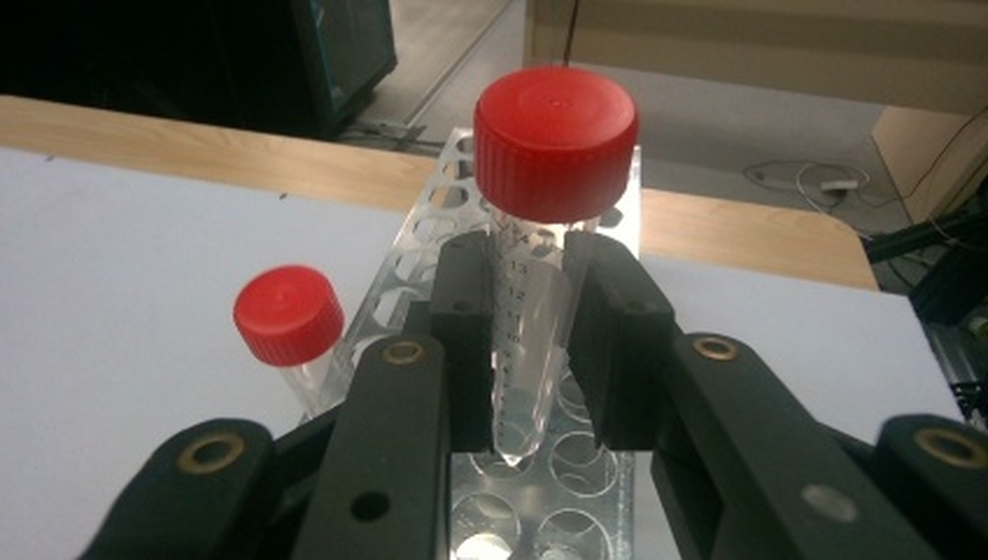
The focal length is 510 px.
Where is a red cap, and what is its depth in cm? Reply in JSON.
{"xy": [553, 113], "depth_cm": 5.4}
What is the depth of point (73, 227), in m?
0.330
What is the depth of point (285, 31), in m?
1.340
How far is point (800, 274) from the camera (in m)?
0.338
